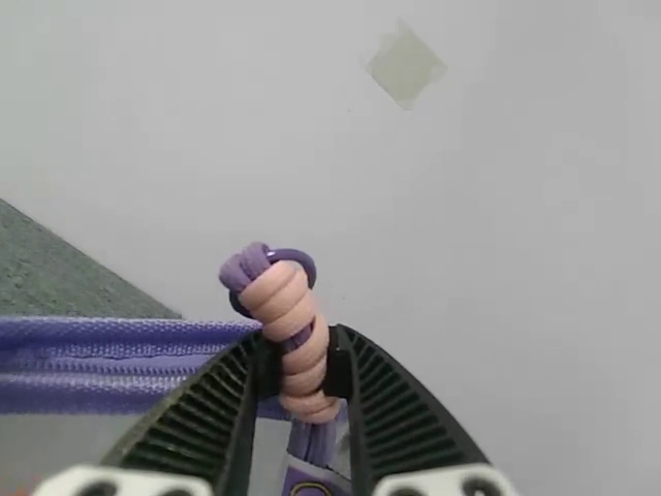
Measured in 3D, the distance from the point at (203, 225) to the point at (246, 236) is 1.8 in.
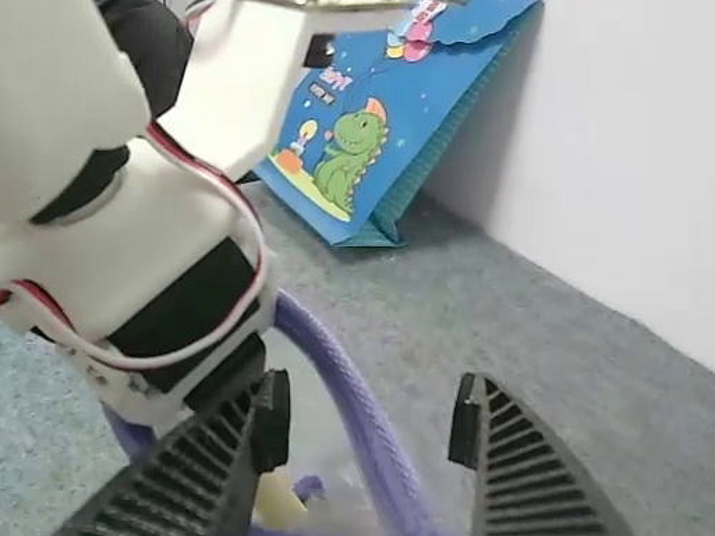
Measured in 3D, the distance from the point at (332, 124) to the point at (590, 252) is 10.0 in.
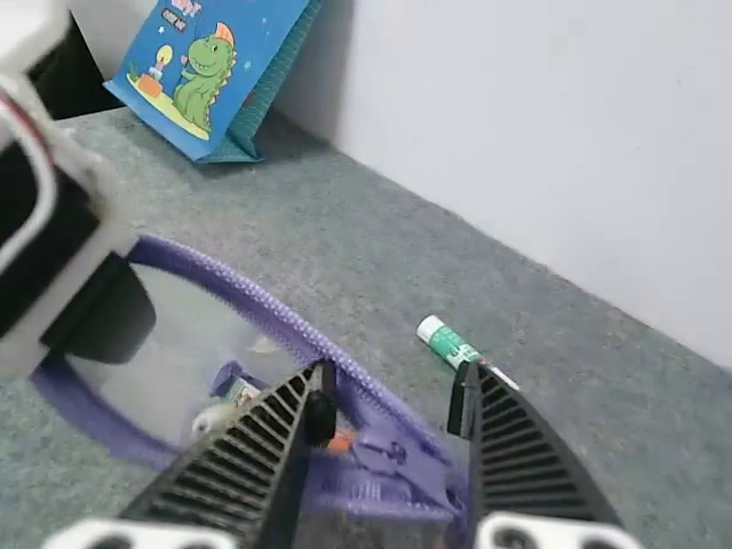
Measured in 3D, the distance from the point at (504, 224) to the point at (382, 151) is 6.1 in.
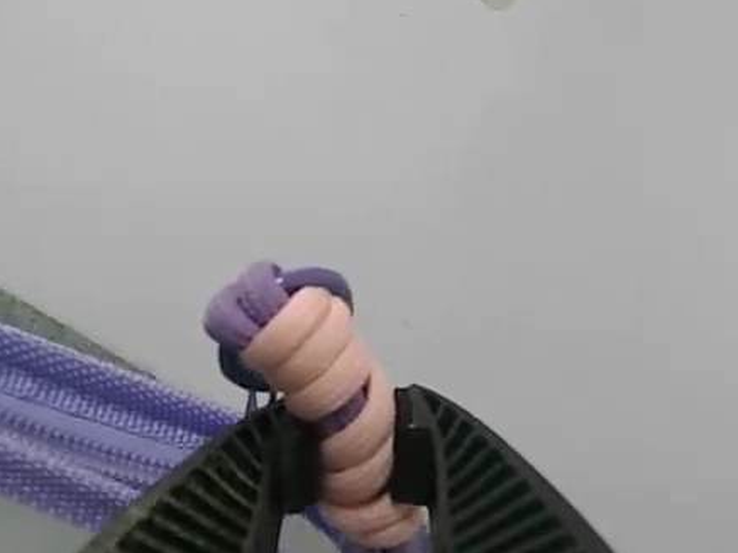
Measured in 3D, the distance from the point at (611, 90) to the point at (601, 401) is 8.2 in.
